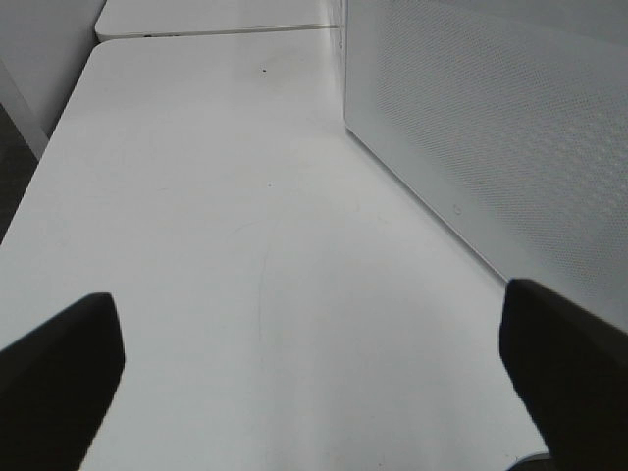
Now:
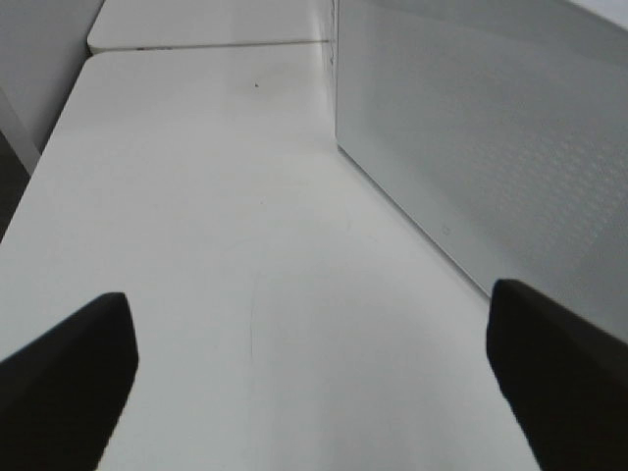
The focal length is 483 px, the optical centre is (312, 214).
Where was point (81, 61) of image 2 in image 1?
[89, 48]
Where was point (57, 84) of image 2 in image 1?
[65, 71]
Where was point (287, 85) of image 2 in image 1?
[294, 70]
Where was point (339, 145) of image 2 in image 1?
[347, 129]
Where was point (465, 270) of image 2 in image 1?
[477, 252]
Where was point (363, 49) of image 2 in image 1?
[372, 26]
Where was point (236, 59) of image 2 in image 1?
[244, 45]
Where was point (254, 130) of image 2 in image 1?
[262, 115]
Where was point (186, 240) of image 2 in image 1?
[194, 223]
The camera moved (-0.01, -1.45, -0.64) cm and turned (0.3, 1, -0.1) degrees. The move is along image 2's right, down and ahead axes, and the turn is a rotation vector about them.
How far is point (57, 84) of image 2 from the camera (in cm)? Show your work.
Same point in image 1: (65, 71)
Lens distortion: small
With the camera's turn undone = (65, 71) rotated by (-0.3, -1, 0.1) degrees = (55, 72)
Parallax in y = 72 - 84 = -12 px
Pixels from centre = 72 - 214 = -142 px
Depth = (focal length * move down - pixels from centre * move ahead) / parallax = (483 * (-1.45) - (-142) * (-0.64)) / (-12) = (-700.35 - 90.88) / (-12) = -791.23 / (-12) = 65.9 cm
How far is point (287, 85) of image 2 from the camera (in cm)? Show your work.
Same point in image 1: (294, 70)
Lens distortion: small
With the camera's turn undone = (294, 70) rotated by (-0.3, -1, 0.1) degrees = (286, 73)
Parallax in y = 73 - 85 = -12 px
Pixels from centre = 73 - 214 = -141 px
Depth = (focal length * move down - pixels from centre * move ahead) / parallax = (483 * (-1.45) - (-141) * (-0.64)) / (-12) = (-700.35 - 90.24) / (-12) = -790.59 / (-12) = 65.9 cm
